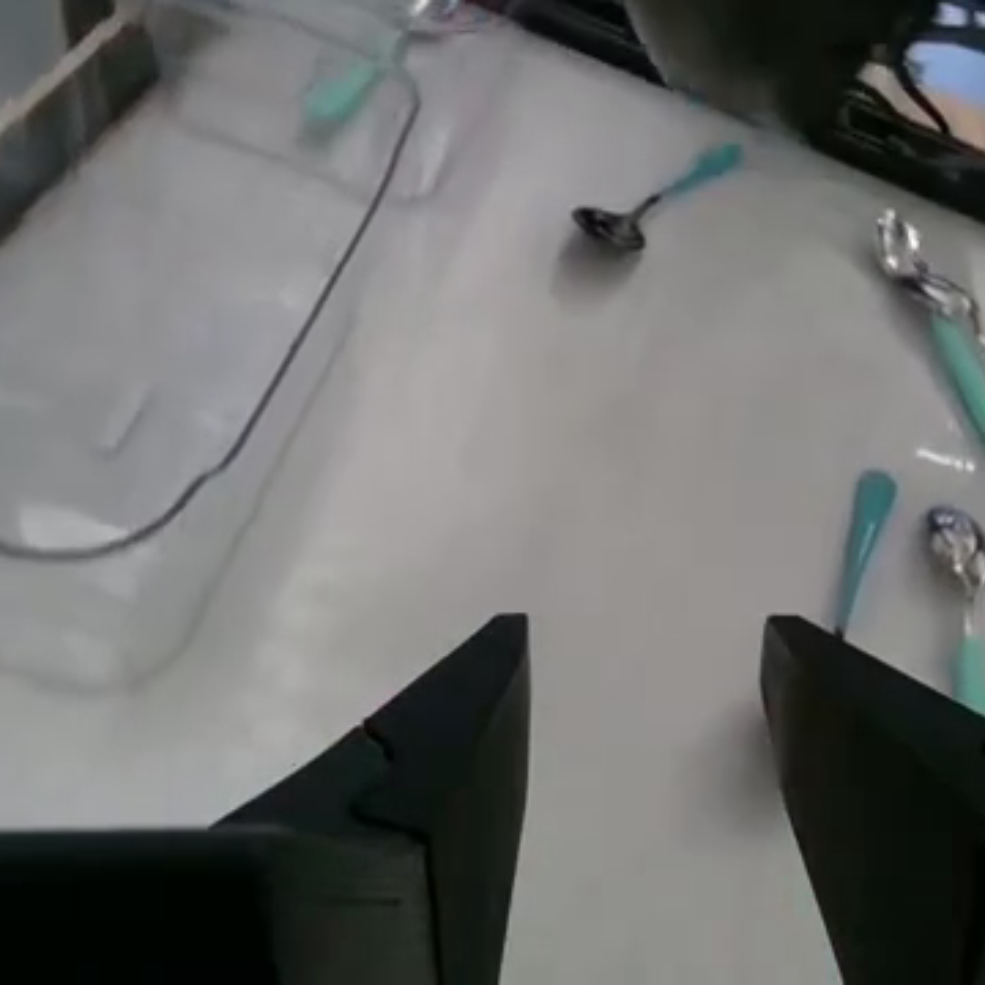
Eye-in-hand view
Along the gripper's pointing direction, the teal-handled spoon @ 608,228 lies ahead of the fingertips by 42.5 cm.
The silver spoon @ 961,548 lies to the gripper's right.
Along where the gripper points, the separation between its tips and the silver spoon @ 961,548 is 31.3 cm.
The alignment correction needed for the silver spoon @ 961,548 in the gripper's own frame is 18.7 cm right and 11.8 cm down.
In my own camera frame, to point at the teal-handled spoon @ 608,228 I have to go up.
